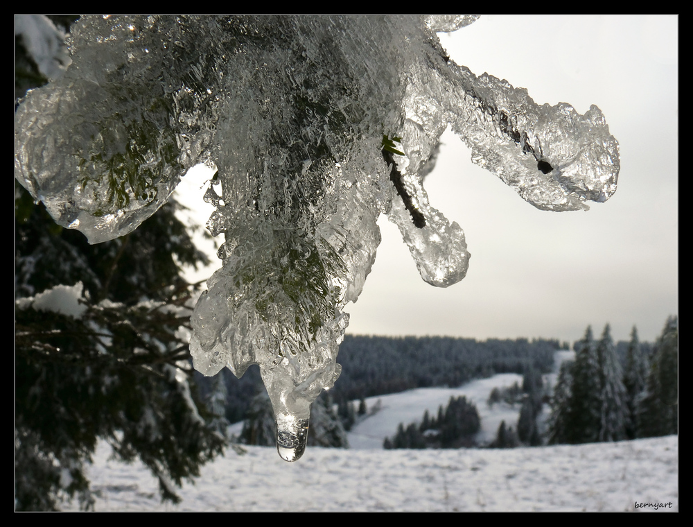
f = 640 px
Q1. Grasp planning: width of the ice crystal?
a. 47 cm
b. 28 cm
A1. b.

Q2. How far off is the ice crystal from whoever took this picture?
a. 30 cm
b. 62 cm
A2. a.

